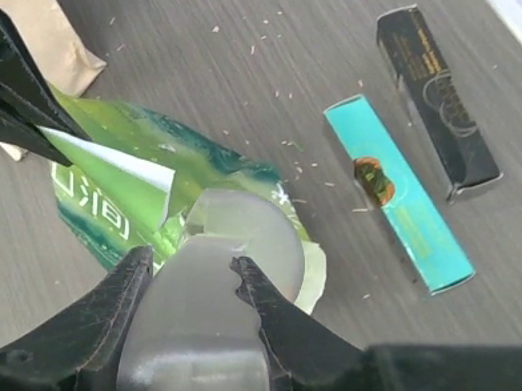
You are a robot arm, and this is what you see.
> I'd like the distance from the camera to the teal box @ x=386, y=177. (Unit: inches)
about 18.0in
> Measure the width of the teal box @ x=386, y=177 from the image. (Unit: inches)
about 1.5in
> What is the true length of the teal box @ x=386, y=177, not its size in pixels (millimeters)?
about 187mm
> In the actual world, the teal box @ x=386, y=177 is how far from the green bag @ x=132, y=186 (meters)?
about 0.278m
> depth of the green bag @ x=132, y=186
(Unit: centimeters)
about 26.0cm
